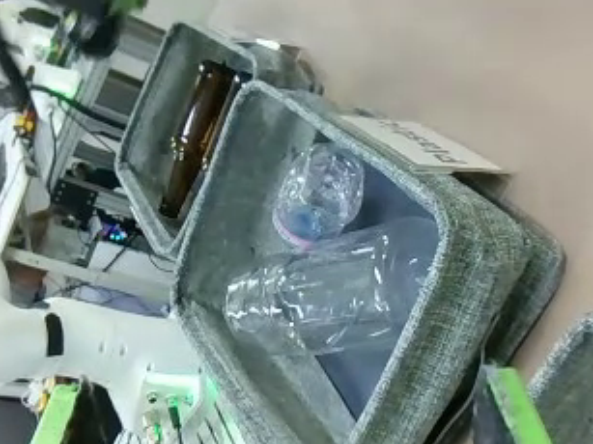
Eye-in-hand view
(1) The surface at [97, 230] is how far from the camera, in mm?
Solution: ~2523 millimeters
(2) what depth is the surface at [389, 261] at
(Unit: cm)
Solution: ~52.5 centimeters
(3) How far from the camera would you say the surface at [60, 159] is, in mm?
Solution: ~2257 millimeters
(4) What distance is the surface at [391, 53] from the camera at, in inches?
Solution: ~23.9 inches
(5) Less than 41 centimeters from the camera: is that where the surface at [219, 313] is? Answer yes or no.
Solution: No
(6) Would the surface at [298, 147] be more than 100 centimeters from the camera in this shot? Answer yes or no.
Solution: No
